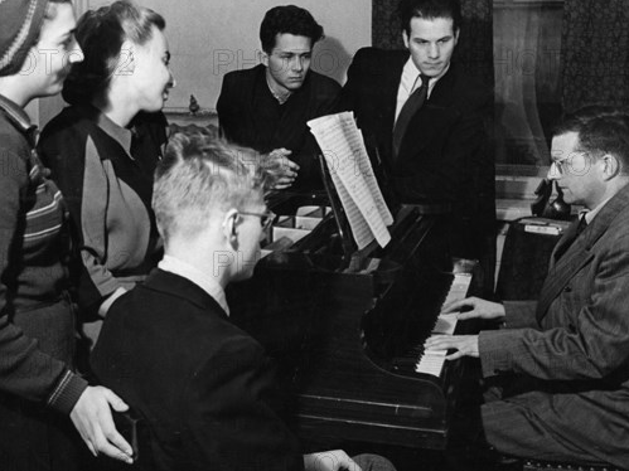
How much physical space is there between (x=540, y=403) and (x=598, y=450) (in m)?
0.20

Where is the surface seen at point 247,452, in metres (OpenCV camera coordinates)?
(-0.12, 0.39, 1.65)

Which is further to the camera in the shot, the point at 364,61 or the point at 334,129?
the point at 364,61

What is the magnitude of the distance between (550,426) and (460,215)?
1.41 meters

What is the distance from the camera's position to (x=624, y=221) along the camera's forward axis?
2.49m

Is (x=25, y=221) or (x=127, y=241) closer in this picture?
(x=25, y=221)

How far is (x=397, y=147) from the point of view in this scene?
379 centimetres

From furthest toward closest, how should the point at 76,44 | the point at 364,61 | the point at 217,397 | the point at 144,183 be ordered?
the point at 364,61, the point at 144,183, the point at 76,44, the point at 217,397

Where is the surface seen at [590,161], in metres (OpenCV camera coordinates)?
(0.80, -0.21, 2.63)

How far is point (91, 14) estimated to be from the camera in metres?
2.42

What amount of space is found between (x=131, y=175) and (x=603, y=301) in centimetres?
127

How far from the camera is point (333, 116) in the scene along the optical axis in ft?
8.49

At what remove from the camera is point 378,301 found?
2.42 meters

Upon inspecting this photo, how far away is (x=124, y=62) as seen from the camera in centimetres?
238

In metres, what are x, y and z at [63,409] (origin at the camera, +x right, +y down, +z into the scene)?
(-0.50, 0.35, 1.84)

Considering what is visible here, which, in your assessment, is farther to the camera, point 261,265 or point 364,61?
point 364,61

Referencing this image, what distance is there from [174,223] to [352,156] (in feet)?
2.99

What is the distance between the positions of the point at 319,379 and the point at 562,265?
833 mm

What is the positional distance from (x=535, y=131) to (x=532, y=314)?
199cm

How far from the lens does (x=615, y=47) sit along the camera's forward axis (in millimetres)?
4267

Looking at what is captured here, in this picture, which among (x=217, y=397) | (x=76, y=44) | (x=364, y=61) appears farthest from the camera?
(x=364, y=61)

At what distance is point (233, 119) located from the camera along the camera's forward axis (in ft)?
12.4

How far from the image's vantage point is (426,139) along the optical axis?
3.71m
